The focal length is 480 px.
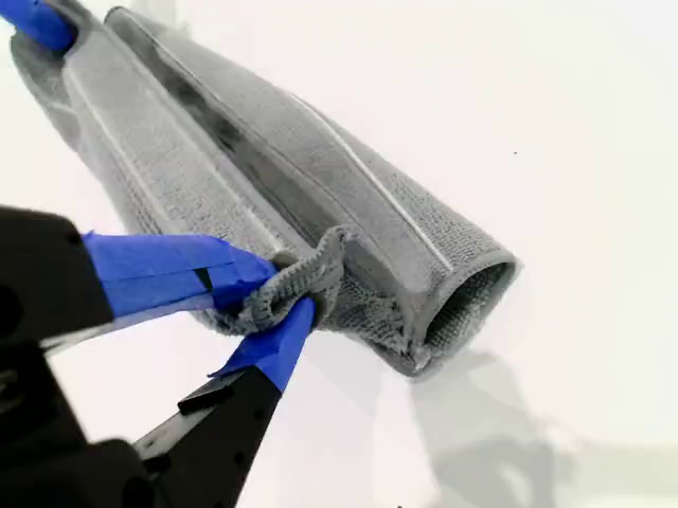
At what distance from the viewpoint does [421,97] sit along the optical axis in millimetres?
200

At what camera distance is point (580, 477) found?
16.3 cm

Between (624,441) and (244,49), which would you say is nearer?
(624,441)

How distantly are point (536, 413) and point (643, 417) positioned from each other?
0.112 ft

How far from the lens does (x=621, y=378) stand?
157 millimetres

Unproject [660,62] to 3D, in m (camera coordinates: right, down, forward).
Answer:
(0.100, -0.060, 0.150)

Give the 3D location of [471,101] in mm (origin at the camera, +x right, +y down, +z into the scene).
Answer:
(50, -59, 187)

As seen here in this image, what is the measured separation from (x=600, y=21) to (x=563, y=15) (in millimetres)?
13

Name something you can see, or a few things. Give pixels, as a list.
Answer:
- towel (266, 159)

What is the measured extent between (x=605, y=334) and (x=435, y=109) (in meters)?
0.106

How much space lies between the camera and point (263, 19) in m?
0.246

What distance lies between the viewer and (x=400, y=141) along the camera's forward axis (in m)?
0.206

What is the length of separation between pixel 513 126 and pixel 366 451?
0.152m

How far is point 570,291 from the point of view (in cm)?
17.0

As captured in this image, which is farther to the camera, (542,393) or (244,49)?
(244,49)

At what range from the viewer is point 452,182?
0.193 metres

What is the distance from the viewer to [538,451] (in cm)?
17.3
